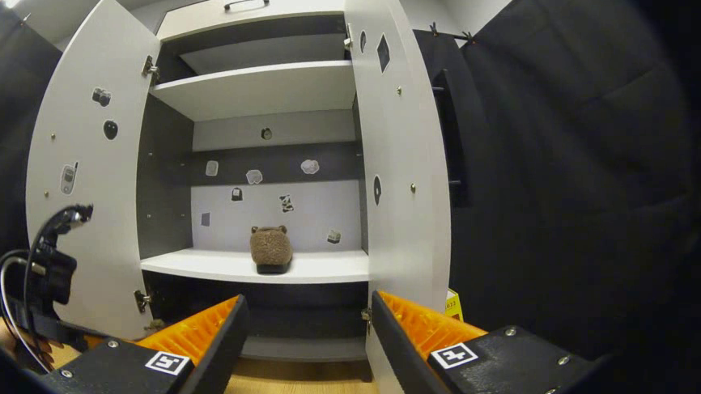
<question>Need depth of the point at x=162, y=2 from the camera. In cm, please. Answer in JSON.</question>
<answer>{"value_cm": 132.5}</answer>
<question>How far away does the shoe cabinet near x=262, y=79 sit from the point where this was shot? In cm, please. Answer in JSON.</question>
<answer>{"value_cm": 53.7}</answer>
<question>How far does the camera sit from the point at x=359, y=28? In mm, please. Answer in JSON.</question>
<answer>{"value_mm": 349}</answer>
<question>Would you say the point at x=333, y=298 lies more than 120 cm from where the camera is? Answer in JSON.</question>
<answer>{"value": false}</answer>
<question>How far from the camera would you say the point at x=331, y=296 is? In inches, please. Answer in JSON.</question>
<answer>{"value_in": 28.9}</answer>
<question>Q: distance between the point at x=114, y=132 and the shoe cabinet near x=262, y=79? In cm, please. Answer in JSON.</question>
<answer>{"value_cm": 37.2}</answer>
